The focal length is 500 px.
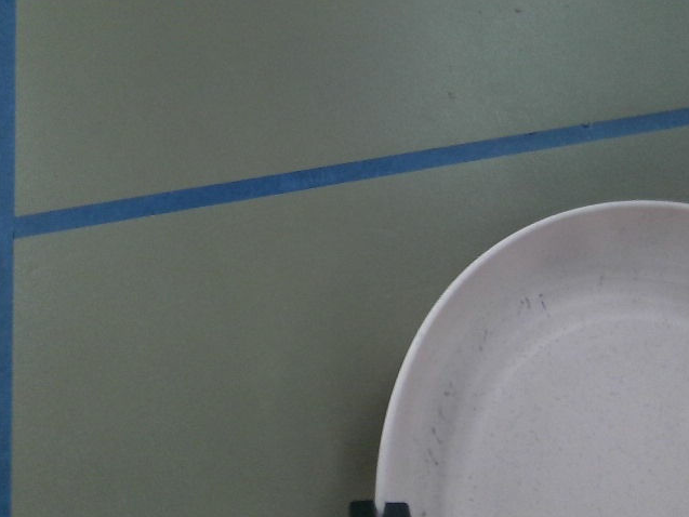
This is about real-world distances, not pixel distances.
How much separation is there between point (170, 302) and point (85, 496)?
7.5cm

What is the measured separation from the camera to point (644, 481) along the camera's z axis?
188mm

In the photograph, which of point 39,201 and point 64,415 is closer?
point 64,415

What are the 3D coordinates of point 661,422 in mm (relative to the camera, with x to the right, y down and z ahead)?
(125, 65, 197)

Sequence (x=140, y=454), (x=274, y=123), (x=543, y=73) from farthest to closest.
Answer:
(x=543, y=73) → (x=274, y=123) → (x=140, y=454)

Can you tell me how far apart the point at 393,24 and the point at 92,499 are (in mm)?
251

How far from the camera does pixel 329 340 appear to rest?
0.664ft

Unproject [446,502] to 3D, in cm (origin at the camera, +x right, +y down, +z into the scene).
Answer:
(3.6, 8.7, 17.8)

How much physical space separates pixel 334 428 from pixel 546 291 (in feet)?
0.326

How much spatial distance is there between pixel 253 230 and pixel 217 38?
0.107m

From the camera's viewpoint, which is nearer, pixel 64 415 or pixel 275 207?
pixel 64 415

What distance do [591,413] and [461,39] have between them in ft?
0.622

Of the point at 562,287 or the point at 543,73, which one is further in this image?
the point at 543,73

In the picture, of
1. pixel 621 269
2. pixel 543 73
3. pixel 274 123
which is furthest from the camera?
pixel 543 73

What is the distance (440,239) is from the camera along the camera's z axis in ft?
0.725

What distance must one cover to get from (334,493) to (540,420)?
8.3 centimetres

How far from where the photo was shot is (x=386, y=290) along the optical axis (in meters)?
0.211

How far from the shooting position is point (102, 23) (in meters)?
0.250

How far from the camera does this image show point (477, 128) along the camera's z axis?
242 millimetres

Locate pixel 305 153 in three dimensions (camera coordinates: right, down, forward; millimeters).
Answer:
(-18, -48, 231)

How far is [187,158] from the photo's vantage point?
22.7 cm

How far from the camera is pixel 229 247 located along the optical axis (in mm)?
213

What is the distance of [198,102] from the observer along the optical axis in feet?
0.779
